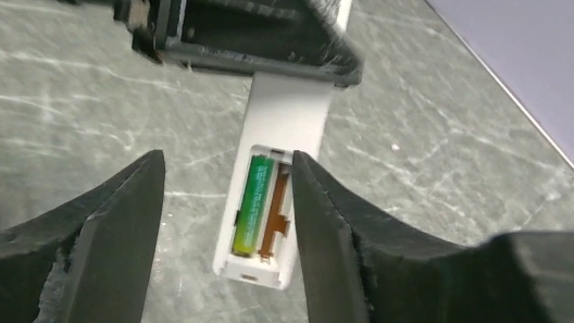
Tell me the sideways offset of the green battery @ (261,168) relative to the end effector. Answer in cm. Reply in plain English.
For the green battery: 1.4 centimeters to the right.

How far does the hand need to go straight ahead to be even with the green battery, in cm? Reply in plain English.
The green battery: 2.1 centimeters.

